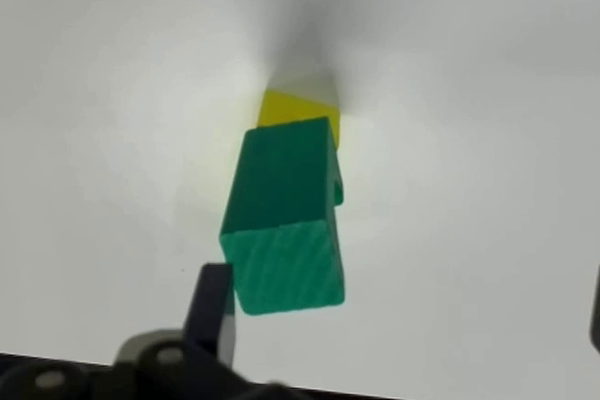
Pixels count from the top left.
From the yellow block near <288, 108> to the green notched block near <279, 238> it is 8 centimeters.
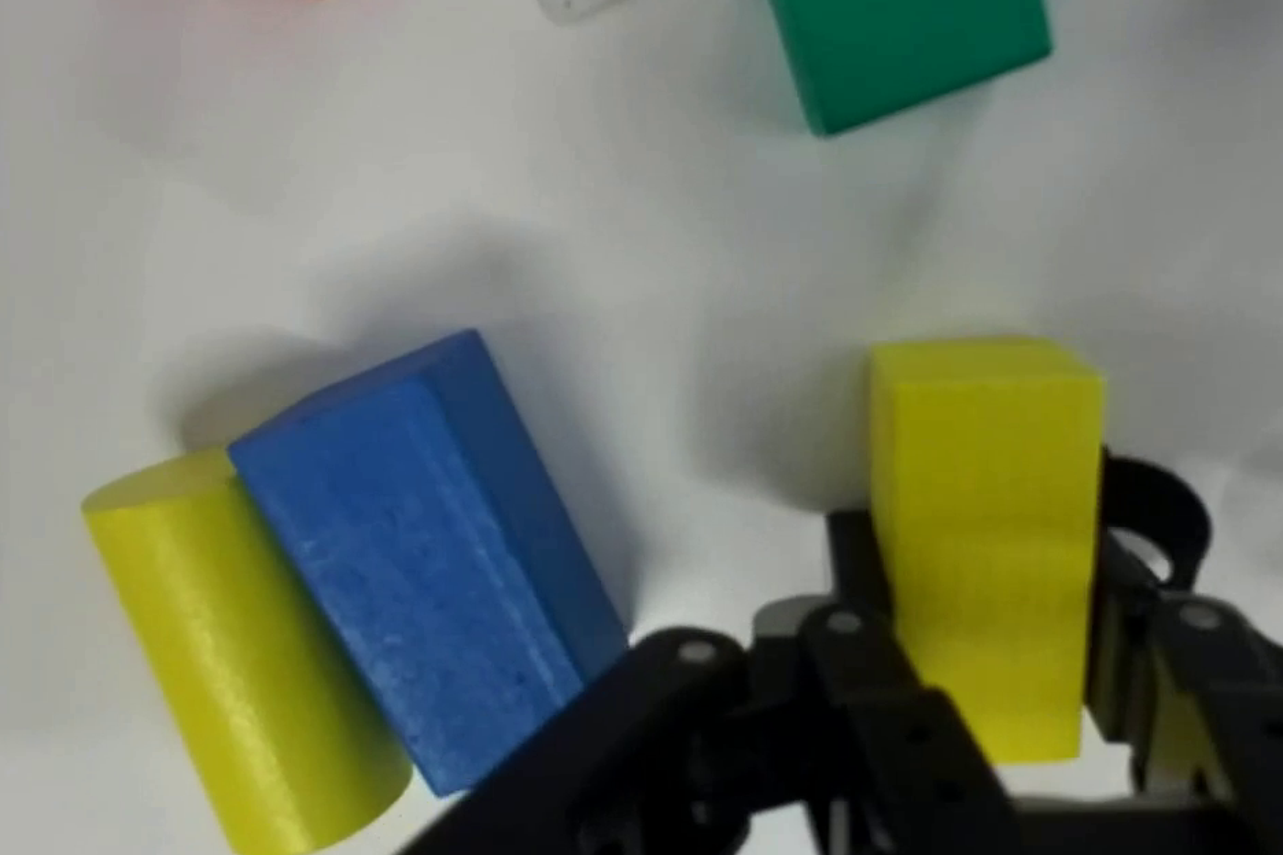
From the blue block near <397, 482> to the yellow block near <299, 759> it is 5 centimeters.
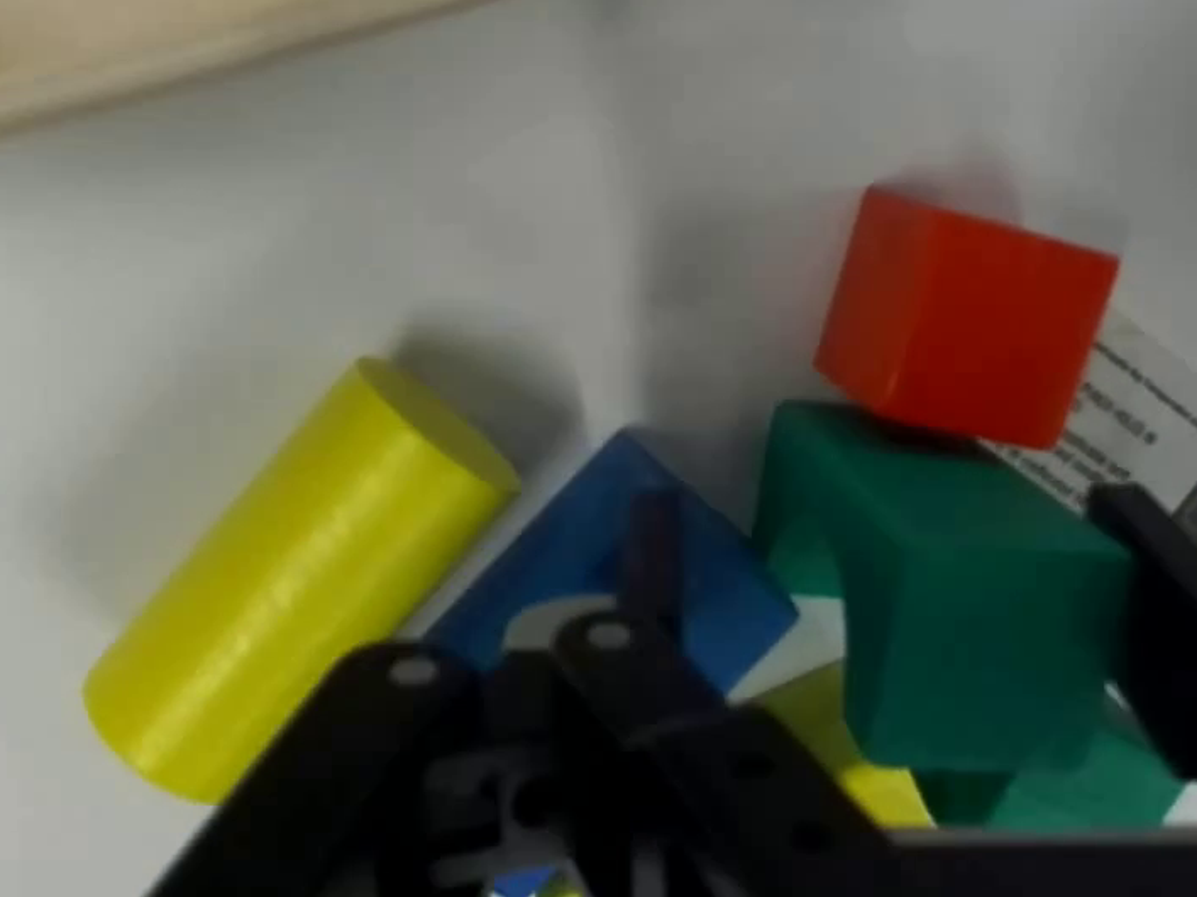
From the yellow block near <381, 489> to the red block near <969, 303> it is 8 centimeters.
